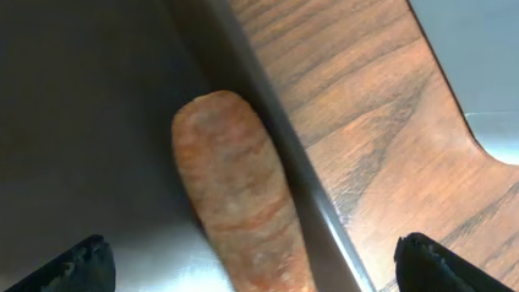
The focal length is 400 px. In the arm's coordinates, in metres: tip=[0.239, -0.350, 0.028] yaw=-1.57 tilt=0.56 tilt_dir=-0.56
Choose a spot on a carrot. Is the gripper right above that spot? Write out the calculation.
Carrot: at (229, 165)
Going straight down, the gripper lands at: (235, 242)
Offset right in the image ≈ -0.002 m
Offset up in the image ≈ 0.021 m
Image right, in the arm's axes = (cos(yaw), sin(yaw)) = (cos(-1.57), sin(-1.57)) = (0.001, -1.000)
Image up, in the arm's axes = (-sin(yaw), cos(yaw)) = (1.000, 0.001)
Move = offset right × image right + offset up × image up = -0.002 × (0.001, -1.000) + 0.021 × (1.000, 0.001) = (0.021, 0.002) m
New position = tip + move = (0.239, -0.350) + (0.021, 0.002) = (0.260, -0.348) m
Length of the move = √(0.021² + 0.002²) = 0.021 m
Lined up (within 0.02 m)? 0.021 ≥ 0.02, so no
